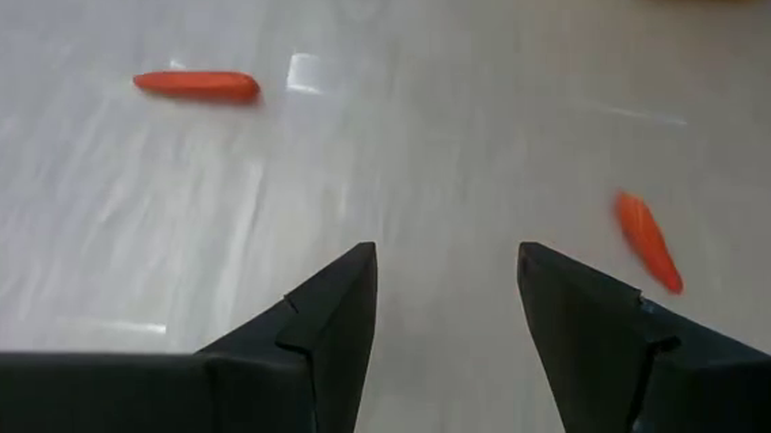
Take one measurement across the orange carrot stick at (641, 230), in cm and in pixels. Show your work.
Real size ≈ 5.7 cm
Edges: (622, 192), (672, 292)
Apparent size = √((672 − 622)² + (292 − 192)²) = 112 px
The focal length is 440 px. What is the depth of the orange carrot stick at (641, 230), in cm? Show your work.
Depth = focal length × real size ÷ apparent size = 440 × 5.7 ÷ 112 = 22.4 cm
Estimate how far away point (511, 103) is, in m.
0.241
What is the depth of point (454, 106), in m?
0.234
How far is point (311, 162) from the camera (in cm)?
21.1
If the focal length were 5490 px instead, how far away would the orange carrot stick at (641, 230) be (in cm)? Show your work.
Depth = focal length × real size ÷ apparent size = 5490 × 5.7 ÷ 112 = 279.4 cm
